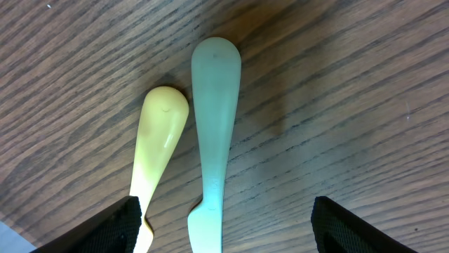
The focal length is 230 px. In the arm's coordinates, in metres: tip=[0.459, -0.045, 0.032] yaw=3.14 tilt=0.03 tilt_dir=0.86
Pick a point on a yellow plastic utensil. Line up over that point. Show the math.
Yellow plastic utensil: pixel (164, 113)
Going straight down, the gripper lands at: (223, 162)
Offset right in the picture ≈ -0.028 m
Offset up in the picture ≈ 0.030 m
Picture right, in the arm's axes = (cos(yaw), sin(yaw)) = (cos(3.14), sin(3.14)) = (-1.000, 0.002)
Picture up, in the arm's axes = (-sin(yaw), cos(yaw)) = (-0.002, -1.000)
Move = offset right × picture right + offset up × picture up = -0.028 × (-1.000, 0.002) + 0.030 × (-0.002, -1.000) = (0.028, -0.030) m
Goal = tip + move = (0.459, -0.045) + (0.028, -0.030) = (0.487, -0.075) m
Distance to move = √(0.028² + (-0.030)²) = 0.041 m
Already lined up (within 0.02 m)? 0.041 ≥ 0.02, so no
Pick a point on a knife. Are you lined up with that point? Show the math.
Knife: pixel (215, 56)
Going straight down, the gripper lands at: (223, 162)
Offset right in the picture ≈ -0.003 m
Offset up in the picture ≈ 0.057 m
Picture right, in the arm's axes = (cos(yaw), sin(yaw)) = (cos(3.14), sin(3.14)) = (-1.000, 0.002)
Picture up, in the arm's axes = (-sin(yaw), cos(yaw)) = (-0.002, -1.000)
Move = offset right × picture right + offset up × picture up = -0.003 × (-1.000, 0.002) + 0.057 × (-0.002, -1.000) = (0.003, -0.057) m
Goal = tip + move = (0.459, -0.045) + (0.003, -0.057) = (0.462, -0.102) m
Distance to move = √(0.003² + (-0.057)²) = 0.057 m
Lined up (within 0.02 m)? 0.057 ≥ 0.02, so no
